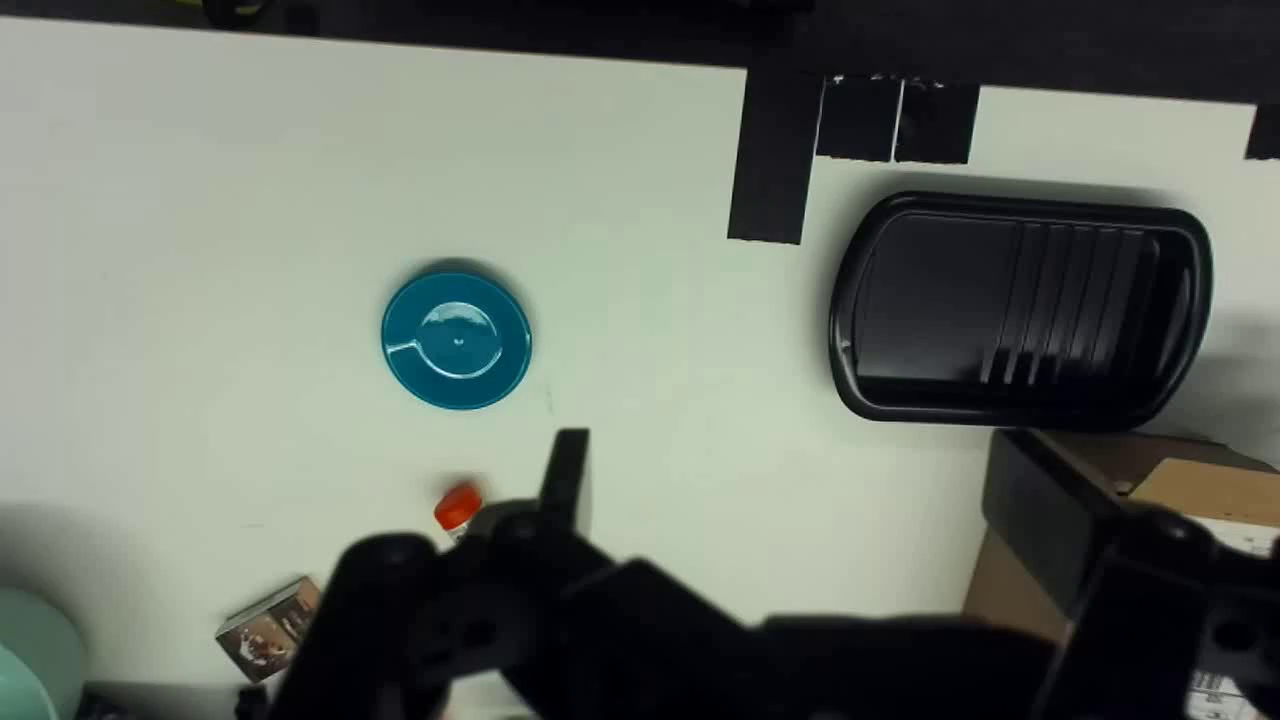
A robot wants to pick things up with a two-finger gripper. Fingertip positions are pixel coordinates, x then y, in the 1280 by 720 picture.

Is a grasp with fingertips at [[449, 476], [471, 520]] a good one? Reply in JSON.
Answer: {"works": true}

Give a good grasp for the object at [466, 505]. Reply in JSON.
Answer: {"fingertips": [[453, 473], [471, 524]]}

